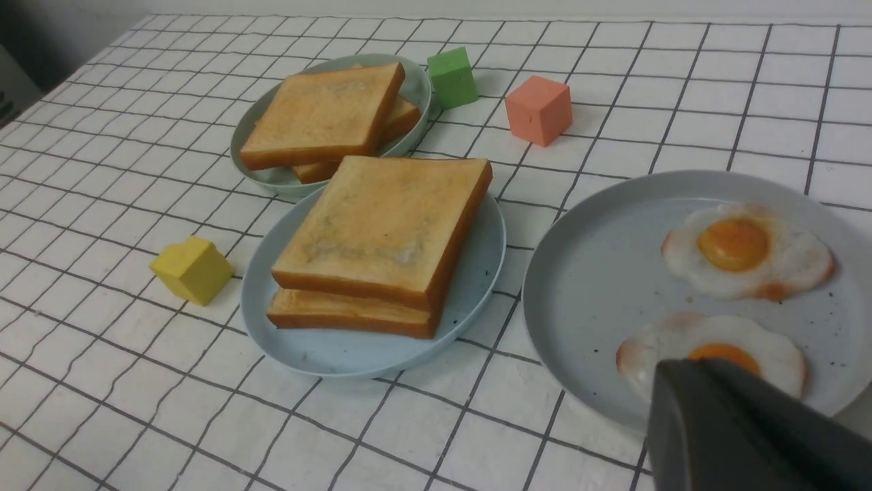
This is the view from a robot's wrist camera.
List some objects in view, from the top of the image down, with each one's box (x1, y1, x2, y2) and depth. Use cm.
1. green cube: [428, 47, 478, 110]; 51.9 cm
2. pale green plate: [230, 54, 432, 197]; 55.4 cm
3. toasted bread slice: [240, 63, 405, 170]; 51.9 cm
4. red cube: [505, 76, 573, 147]; 45.5 cm
5. toasted bread slice: [292, 96, 421, 183]; 52.1 cm
6. toasted bread slice: [272, 156, 493, 312]; 39.4 cm
7. gray round plate: [522, 171, 872, 434]; 38.1 cm
8. light blue plate: [240, 188, 506, 378]; 40.0 cm
9. fried egg: [661, 204, 835, 301]; 35.7 cm
10. yellow cube: [149, 236, 234, 306]; 44.3 cm
11. toasted bread slice: [266, 288, 441, 339]; 41.0 cm
12. fried egg: [616, 312, 807, 402]; 31.3 cm

